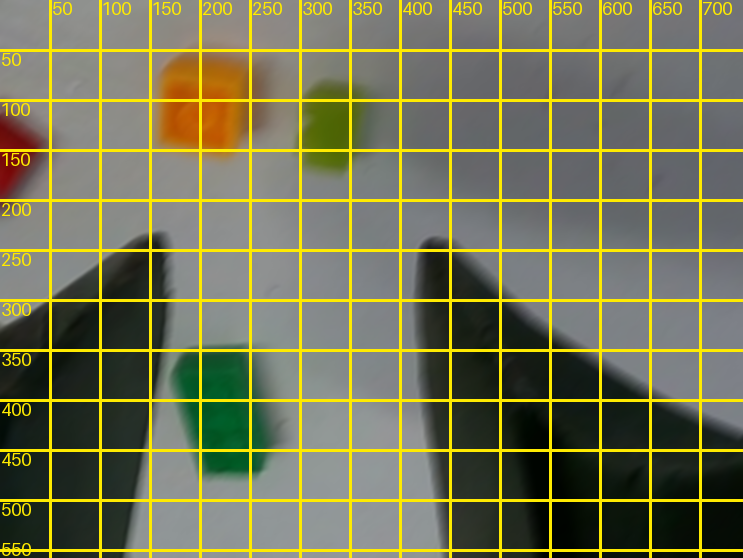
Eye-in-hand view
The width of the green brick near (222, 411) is 0.7 inches.
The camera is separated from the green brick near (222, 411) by 8.5 inches.
